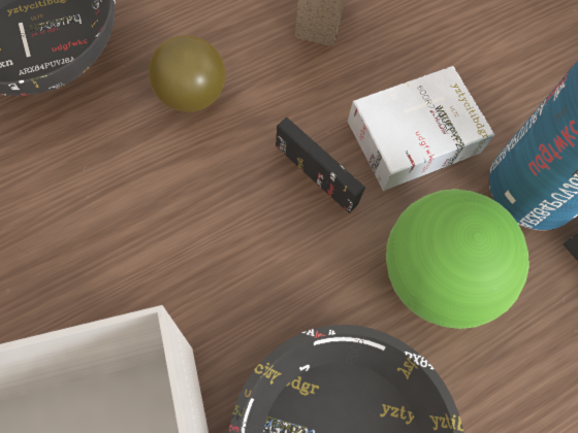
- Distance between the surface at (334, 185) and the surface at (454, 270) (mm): 85
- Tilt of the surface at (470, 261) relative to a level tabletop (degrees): 22
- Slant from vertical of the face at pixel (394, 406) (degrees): 90
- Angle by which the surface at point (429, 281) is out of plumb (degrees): 39
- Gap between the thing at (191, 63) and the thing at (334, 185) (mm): 39
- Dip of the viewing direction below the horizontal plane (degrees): 70
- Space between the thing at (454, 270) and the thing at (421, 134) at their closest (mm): 22
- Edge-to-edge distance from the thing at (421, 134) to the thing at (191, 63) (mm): 72
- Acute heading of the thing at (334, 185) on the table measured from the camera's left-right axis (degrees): 45
